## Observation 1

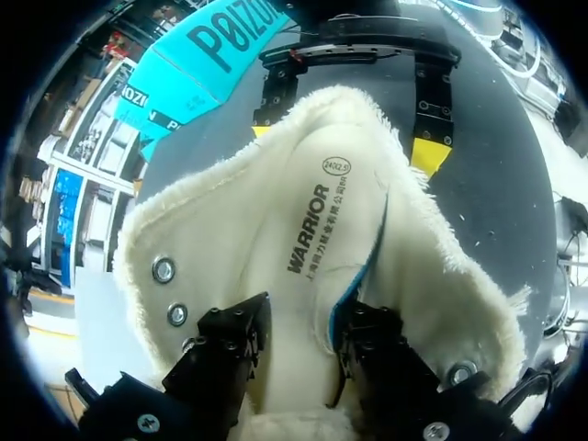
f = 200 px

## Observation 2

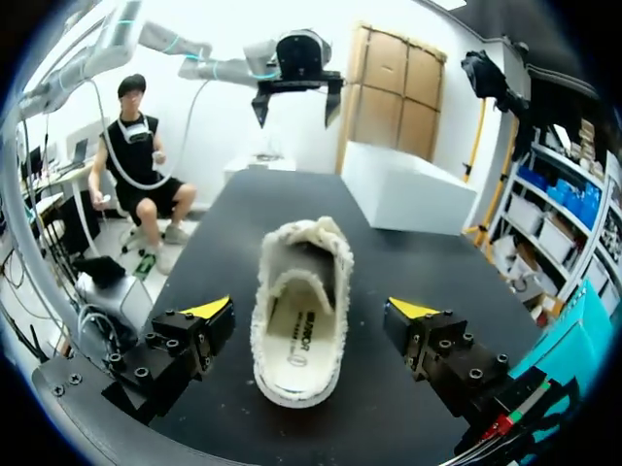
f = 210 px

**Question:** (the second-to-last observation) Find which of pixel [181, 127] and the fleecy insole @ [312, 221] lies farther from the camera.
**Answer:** pixel [181, 127]

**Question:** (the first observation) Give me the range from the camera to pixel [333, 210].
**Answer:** 0.102 m

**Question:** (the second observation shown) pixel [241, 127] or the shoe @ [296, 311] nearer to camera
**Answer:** the shoe @ [296, 311]

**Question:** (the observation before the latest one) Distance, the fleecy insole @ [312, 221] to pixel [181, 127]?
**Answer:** 0.354 m

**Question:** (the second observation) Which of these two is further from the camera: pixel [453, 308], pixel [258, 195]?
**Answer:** pixel [258, 195]

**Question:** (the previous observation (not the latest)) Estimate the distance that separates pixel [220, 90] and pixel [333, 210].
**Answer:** 0.263 m

